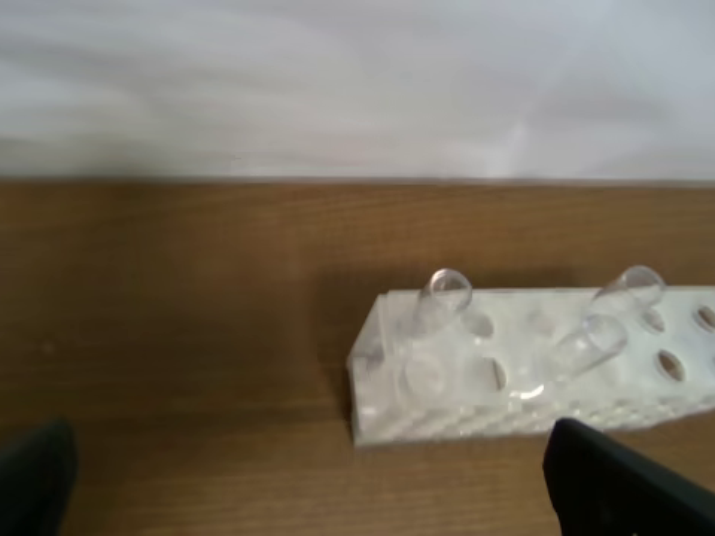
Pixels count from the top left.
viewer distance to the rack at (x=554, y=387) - 23 cm.
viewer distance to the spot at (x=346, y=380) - 30 cm.
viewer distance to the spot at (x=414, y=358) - 22 cm.
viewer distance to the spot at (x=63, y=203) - 32 cm.
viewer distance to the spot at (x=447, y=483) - 28 cm.
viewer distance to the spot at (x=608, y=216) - 41 cm.
